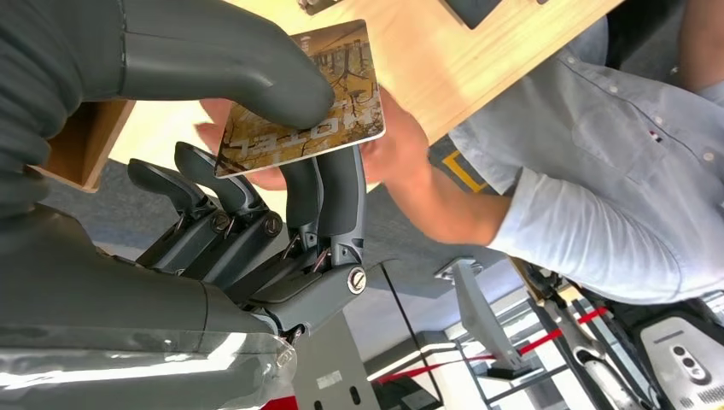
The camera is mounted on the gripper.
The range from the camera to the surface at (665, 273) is 16.3 inches.
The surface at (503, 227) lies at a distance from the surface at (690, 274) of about 8.8 inches.
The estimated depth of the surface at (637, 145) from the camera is 17.2 inches.
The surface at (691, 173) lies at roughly 16.4 inches from the camera.
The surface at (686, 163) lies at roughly 16.5 inches from the camera.
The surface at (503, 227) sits 15.9 inches from the camera.
